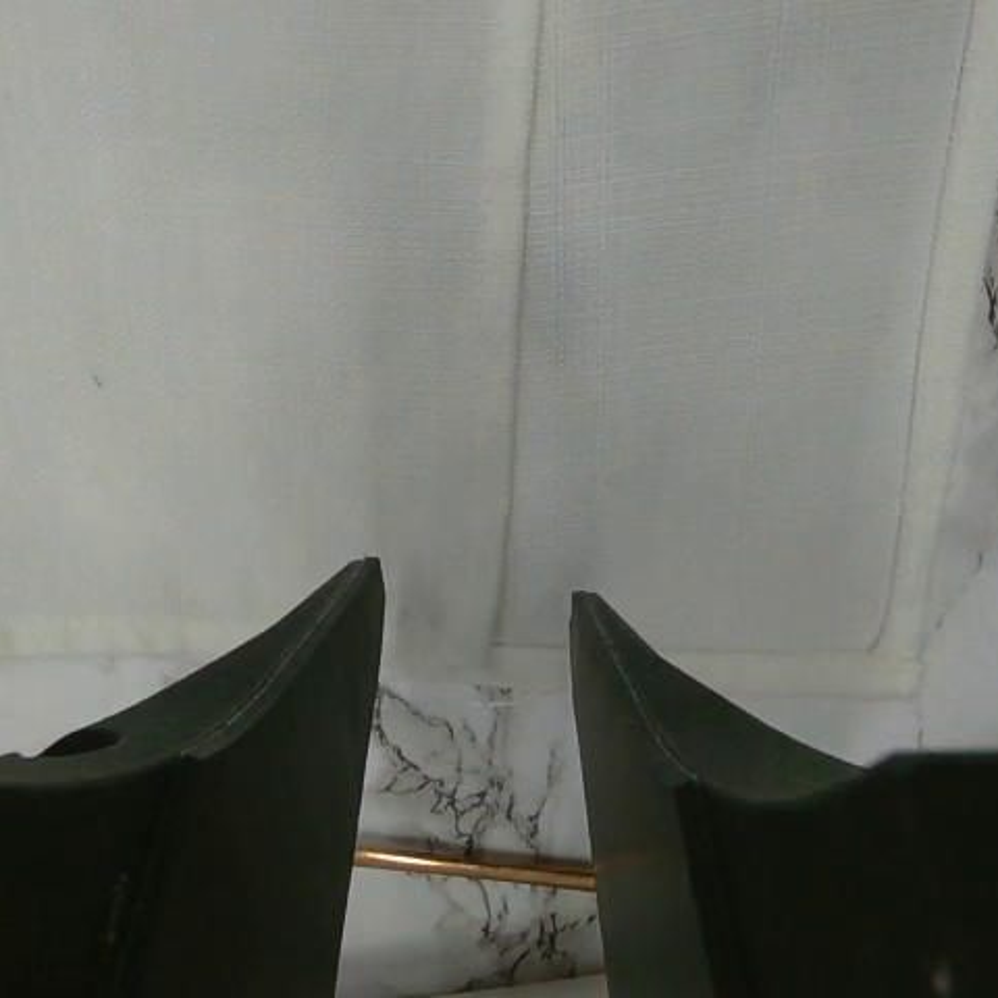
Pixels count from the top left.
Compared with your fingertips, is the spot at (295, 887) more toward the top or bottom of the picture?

bottom

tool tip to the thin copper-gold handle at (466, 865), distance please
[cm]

8.2 centimetres

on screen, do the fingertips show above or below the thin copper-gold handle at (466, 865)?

above

